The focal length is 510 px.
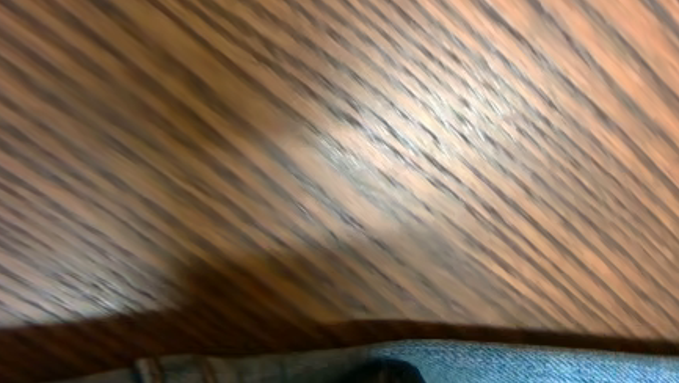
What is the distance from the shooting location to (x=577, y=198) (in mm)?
99

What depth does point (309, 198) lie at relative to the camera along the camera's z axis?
92 mm

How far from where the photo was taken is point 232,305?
9.4 centimetres

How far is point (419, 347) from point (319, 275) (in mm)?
24

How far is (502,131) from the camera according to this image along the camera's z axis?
0.09 metres

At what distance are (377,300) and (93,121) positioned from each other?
0.06 metres

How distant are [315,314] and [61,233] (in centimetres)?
4.5

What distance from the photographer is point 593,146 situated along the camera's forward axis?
0.10m

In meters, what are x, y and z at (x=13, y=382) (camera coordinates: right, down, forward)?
(-0.056, 0.033, 0.092)

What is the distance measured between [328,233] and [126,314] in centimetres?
3.8

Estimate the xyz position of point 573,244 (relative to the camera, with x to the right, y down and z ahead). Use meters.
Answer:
(0.049, 0.011, 0.101)

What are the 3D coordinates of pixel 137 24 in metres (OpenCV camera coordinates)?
(-0.031, -0.026, 0.084)

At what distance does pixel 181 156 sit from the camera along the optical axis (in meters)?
0.09

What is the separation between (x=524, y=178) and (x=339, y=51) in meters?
0.04

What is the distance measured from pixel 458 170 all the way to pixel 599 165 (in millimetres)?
30

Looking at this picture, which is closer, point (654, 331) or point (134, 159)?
point (134, 159)

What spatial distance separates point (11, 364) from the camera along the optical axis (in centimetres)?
9.1

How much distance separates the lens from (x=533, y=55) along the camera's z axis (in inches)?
3.63

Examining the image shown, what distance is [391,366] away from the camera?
0.09 meters
